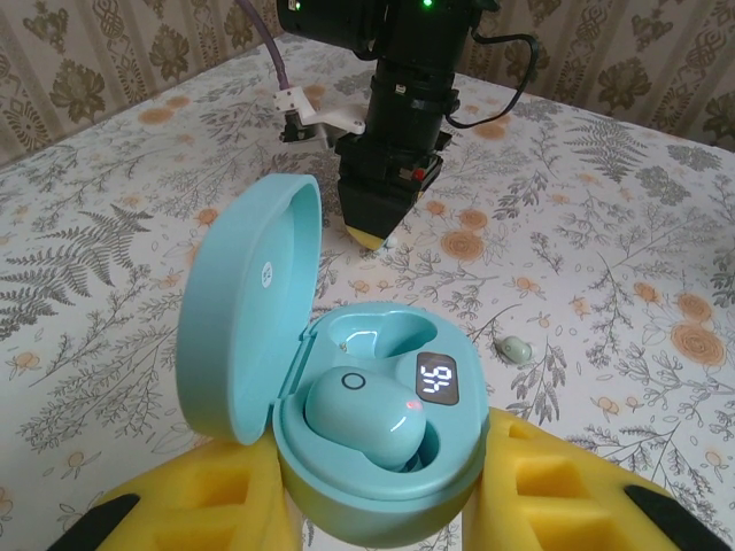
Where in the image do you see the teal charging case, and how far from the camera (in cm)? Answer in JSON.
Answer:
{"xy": [379, 459], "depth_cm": 7.1}

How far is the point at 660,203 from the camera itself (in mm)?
472

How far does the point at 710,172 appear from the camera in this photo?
1.697ft

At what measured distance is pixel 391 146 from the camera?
329 mm

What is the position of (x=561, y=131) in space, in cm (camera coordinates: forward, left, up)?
(56.4, -24.0, 18.4)

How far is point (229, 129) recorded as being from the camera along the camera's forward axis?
0.531 meters

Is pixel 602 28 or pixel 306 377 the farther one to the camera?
pixel 602 28

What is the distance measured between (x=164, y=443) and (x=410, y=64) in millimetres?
291

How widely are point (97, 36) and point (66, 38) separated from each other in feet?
0.119

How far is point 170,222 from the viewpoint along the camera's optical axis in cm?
41.5

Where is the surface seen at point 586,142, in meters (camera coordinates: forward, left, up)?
(0.549, -0.265, 0.165)

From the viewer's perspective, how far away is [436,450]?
0.075m

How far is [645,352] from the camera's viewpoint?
34.2 centimetres

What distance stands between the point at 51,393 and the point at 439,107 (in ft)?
1.080

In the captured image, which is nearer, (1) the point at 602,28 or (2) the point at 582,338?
(2) the point at 582,338

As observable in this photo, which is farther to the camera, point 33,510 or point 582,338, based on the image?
point 582,338

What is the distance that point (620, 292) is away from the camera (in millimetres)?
384

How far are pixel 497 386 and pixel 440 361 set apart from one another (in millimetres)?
243
